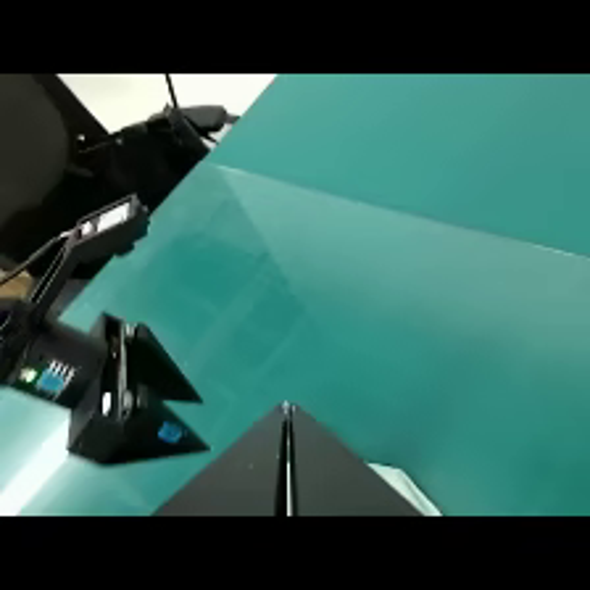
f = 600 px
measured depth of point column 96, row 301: 86cm
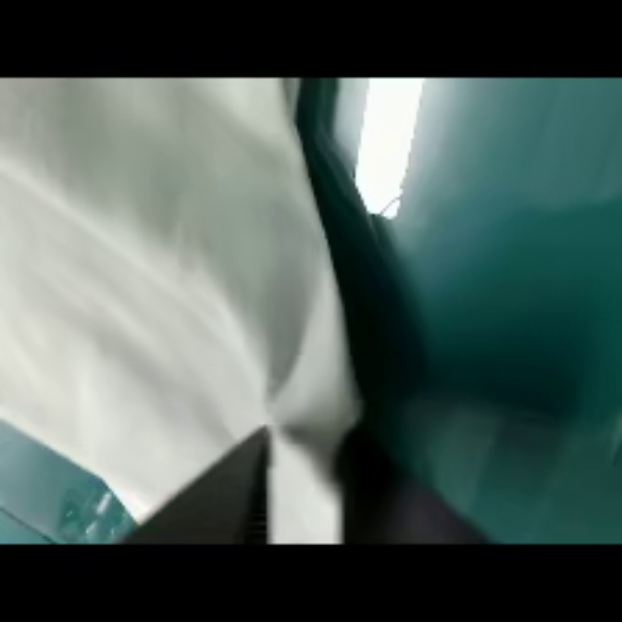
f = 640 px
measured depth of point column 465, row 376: 14cm
